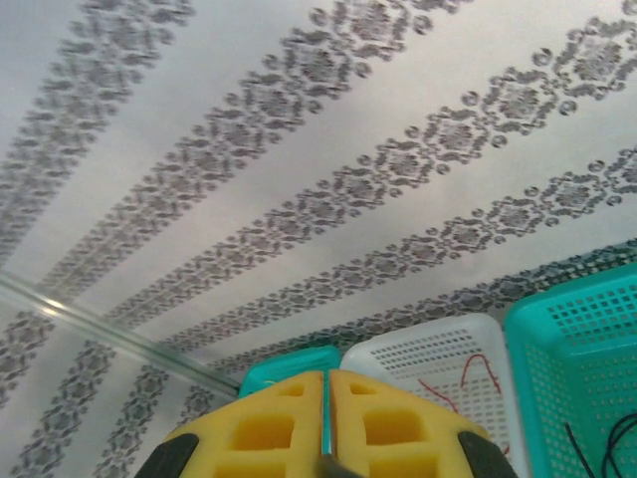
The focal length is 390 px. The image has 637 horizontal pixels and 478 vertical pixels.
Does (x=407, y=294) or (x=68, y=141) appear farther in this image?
(x=407, y=294)

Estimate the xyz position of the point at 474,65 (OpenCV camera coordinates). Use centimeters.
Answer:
(12.8, -14.7, 32.0)

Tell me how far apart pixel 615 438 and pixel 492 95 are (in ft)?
1.31

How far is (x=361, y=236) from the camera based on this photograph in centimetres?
51.0

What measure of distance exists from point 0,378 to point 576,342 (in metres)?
0.93

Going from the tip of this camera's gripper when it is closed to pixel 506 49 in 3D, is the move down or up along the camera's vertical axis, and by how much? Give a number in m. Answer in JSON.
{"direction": "up", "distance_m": 0.189}

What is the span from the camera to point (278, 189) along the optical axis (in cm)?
47.0

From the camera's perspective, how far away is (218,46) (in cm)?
34.5

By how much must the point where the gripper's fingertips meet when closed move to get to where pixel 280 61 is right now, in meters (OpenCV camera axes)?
(-0.035, -0.197, 0.253)

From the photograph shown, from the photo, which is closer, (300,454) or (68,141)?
(300,454)

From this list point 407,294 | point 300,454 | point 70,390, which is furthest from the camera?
point 70,390

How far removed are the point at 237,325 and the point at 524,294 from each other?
1.668 ft

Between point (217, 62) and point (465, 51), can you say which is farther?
point (217, 62)

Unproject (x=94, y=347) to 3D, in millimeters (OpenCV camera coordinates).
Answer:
(-479, 221, 828)

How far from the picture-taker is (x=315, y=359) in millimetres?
706

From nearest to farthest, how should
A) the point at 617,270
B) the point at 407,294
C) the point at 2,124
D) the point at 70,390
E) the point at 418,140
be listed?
the point at 418,140 → the point at 617,270 → the point at 2,124 → the point at 407,294 → the point at 70,390

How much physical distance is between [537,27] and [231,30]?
0.24 m

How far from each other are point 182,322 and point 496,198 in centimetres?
63.4

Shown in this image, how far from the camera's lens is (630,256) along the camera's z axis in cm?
45.5

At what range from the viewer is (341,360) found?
640mm

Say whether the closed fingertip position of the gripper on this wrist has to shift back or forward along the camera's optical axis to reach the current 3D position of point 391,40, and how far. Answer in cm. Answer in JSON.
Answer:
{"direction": "forward", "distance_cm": 22.4}

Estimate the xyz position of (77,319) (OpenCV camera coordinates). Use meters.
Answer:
(-0.504, 0.158, 0.809)

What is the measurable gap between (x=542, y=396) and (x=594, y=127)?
0.940ft

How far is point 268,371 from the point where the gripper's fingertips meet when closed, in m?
0.74

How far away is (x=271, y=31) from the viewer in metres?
0.33

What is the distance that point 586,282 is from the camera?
0.44 metres

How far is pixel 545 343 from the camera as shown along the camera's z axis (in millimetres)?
490
